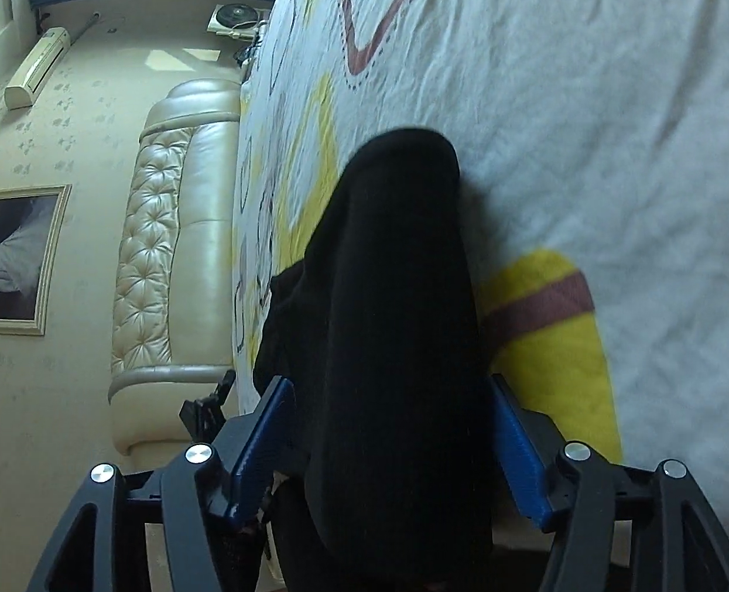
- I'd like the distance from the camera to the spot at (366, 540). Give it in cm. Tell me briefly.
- The camera is separated from the spot at (366, 540) by 9.7 centimeters.
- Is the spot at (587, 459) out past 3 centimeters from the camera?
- yes
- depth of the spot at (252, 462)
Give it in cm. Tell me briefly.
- Looking through the camera, the spot at (252, 462) is about 8.2 centimeters away.
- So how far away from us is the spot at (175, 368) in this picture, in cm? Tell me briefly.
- In this image, the depth of the spot at (175, 368) is roughly 105.8 centimeters.
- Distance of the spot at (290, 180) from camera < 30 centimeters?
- no
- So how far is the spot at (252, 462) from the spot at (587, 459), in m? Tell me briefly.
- Taking depth into account, the spot at (252, 462) and the spot at (587, 459) are 0.081 meters apart.
